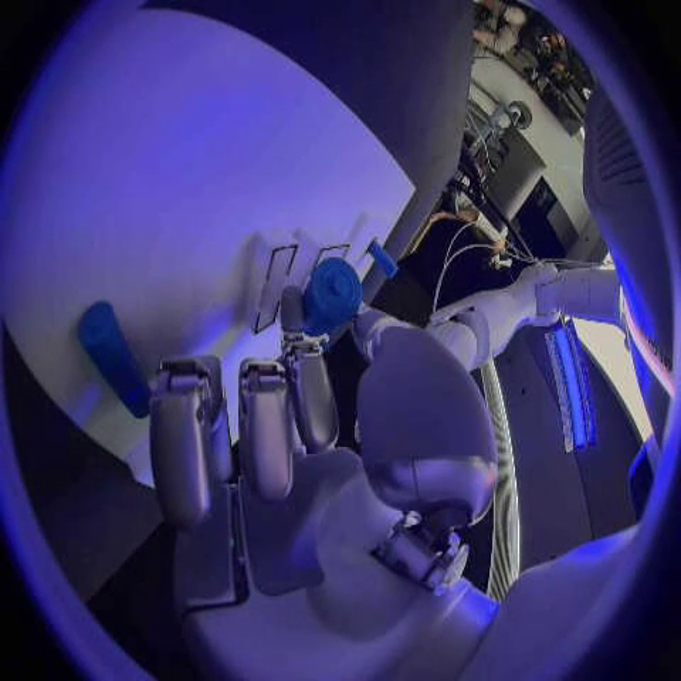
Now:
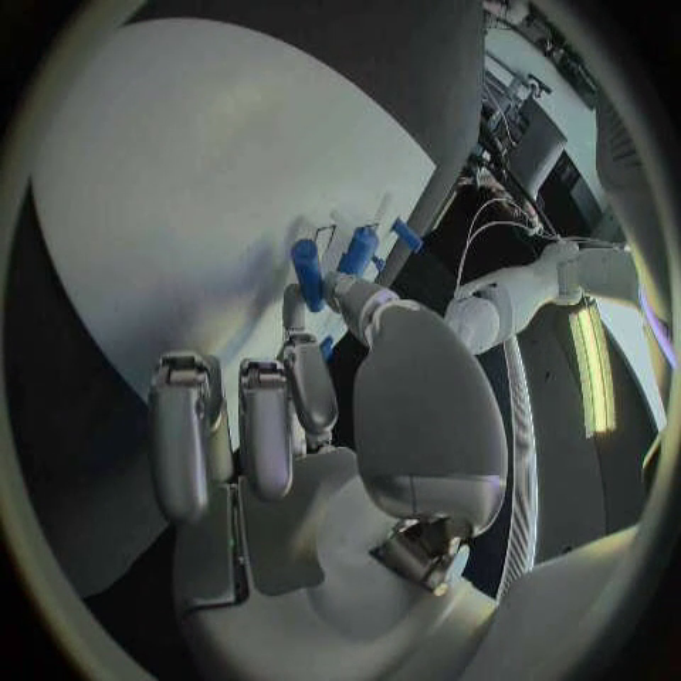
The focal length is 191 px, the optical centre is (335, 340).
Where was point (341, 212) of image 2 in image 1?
[308, 231]
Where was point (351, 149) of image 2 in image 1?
[320, 159]
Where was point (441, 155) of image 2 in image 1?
[422, 177]
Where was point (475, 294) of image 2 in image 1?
[452, 318]
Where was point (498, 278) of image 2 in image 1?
[475, 302]
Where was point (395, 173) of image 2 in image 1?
[371, 192]
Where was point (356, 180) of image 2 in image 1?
[326, 196]
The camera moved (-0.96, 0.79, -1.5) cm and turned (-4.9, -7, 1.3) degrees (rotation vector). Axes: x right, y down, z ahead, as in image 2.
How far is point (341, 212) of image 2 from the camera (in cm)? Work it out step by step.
Match in image 1: (308, 231)
Lens distortion: too large to triangulate
Estimated depth ≈ 13.2 cm
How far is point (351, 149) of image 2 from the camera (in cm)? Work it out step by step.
Match in image 1: (320, 159)
Lens distortion: too large to triangulate
Estimated depth ≈ 9.5 cm
